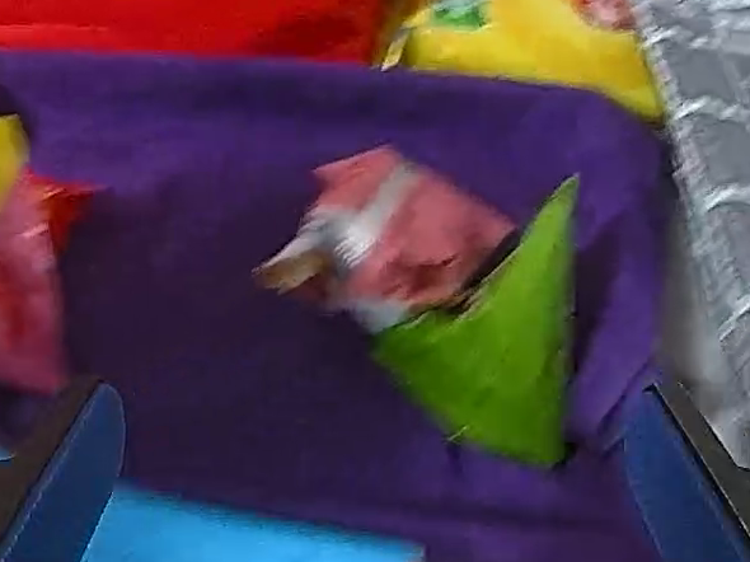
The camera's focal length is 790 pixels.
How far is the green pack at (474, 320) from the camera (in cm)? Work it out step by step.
Physical size ≈ 5.3 cm
Endpoints: (407, 318), (574, 323)
Size in pixels = √((574 - 407)² + (323 - 318)²) = 167 px
Depth = focal length × physical size / size in pixels = 790 × 5.3 / 167 = 25.1 cm
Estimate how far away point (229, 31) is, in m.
0.35
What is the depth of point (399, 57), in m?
0.36
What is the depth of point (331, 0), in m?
0.34
